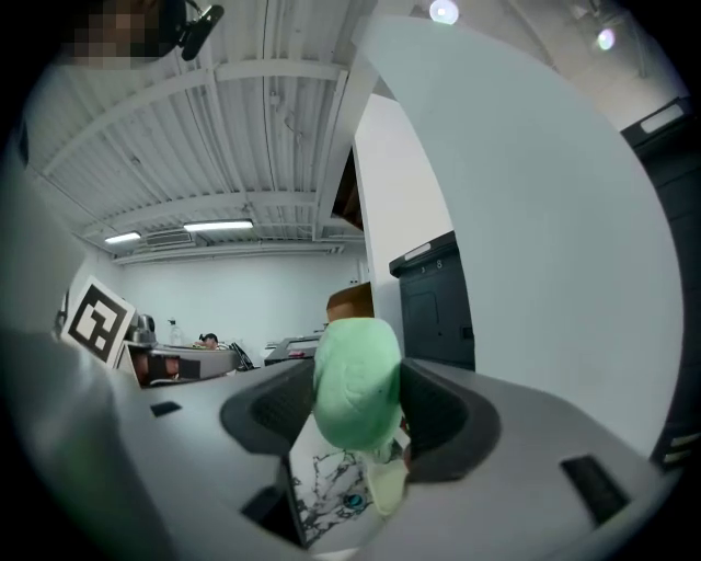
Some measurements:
The camera is separated from point [362, 380] by 9.5 centimetres.
Point [296, 278] and the soap located at [356, 381] differ in depth, and the closer of them is the soap located at [356, 381].
Of point [501, 306] and point [276, 245], the camera is farther from point [276, 245].
